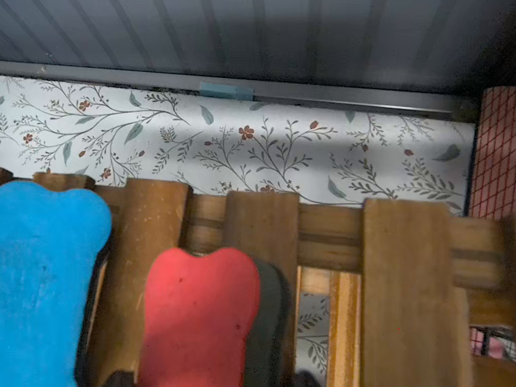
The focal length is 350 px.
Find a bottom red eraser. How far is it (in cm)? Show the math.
Location: (204, 292)
Edges: (138, 374), (242, 383)
Apparent size = sqrt((242 - 138)^2 + (383 - 374)^2) = 104 px
Real size: about 2.6 cm
Distance from the camera = focal length * real size / apparent size = 350 * 2.6 / 104 = 8.8 cm
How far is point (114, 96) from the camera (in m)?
0.49
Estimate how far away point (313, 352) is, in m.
0.34
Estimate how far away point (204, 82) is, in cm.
46.9
